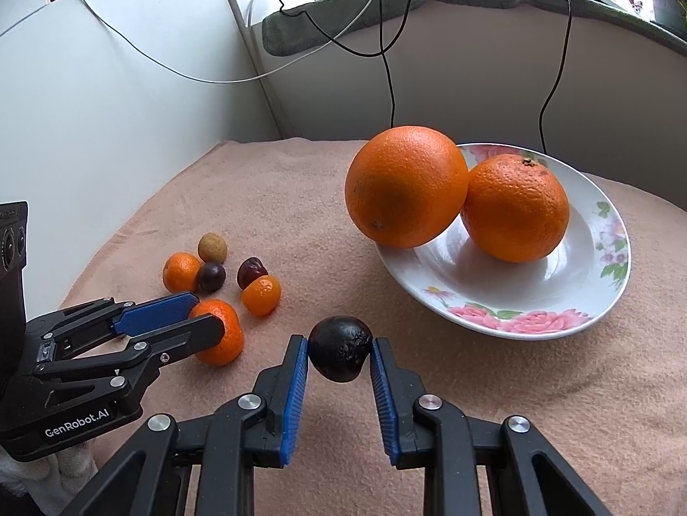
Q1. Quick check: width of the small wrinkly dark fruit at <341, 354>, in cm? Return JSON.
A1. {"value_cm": 2.5}

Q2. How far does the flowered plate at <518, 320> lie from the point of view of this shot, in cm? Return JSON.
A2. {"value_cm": 12.5}

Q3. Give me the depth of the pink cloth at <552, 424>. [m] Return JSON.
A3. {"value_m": 0.103}

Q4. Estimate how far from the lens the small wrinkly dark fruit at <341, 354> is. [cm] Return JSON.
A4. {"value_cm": 11.1}

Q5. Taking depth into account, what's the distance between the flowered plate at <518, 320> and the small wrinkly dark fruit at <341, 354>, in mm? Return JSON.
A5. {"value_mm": 88}

